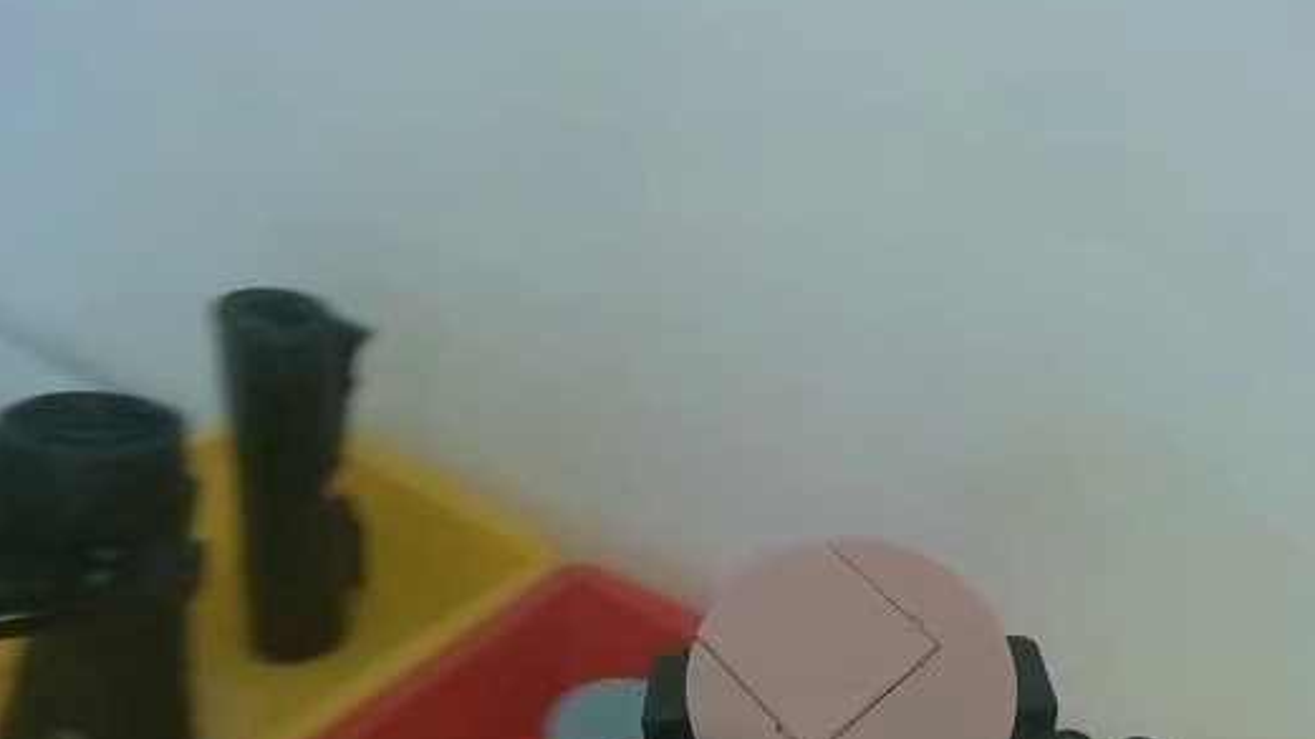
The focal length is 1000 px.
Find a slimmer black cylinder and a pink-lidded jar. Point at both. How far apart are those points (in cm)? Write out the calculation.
Slimmer black cylinder: at (288, 349), depth ≈ 35.8 cm
Pink-lidded jar: at (849, 682), depth ≈ 15.2 cm
Offset in the image plane ≈ 21.1 cm
Depth offset = 35.8 − 15.2 = 20.6 cm
Total distance = √(offset in the image plane² + depth offset²) = √(21.1² + 20.6²) = 29.5 cm
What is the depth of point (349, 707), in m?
0.340
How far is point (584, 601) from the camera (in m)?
0.425
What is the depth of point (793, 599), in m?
0.161
